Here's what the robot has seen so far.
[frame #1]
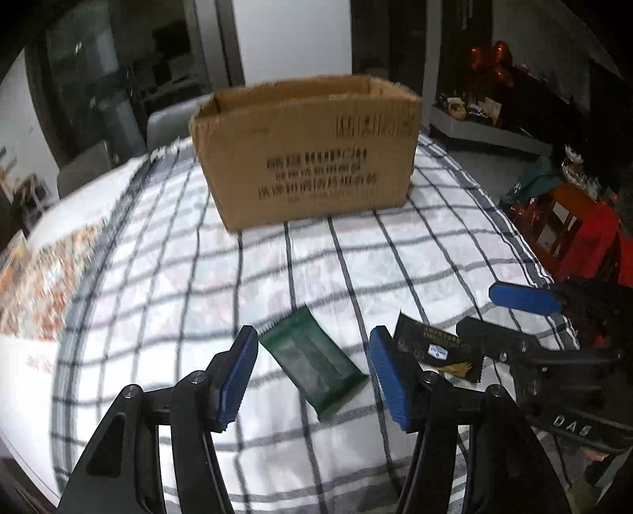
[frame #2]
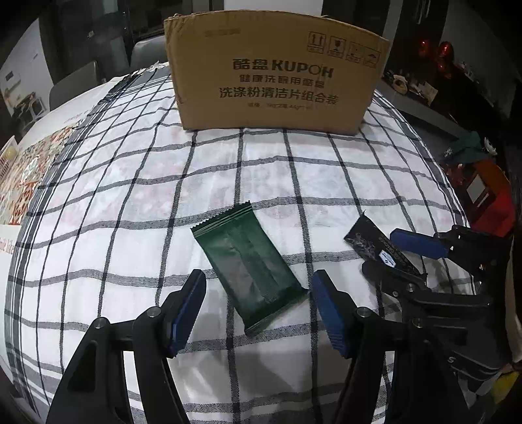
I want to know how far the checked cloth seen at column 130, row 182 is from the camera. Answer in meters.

0.184

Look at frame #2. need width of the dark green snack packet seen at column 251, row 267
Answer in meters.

0.047

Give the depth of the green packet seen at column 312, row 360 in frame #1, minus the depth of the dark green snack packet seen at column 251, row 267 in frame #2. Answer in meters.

0.047

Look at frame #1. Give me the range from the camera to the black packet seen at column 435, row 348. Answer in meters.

0.179

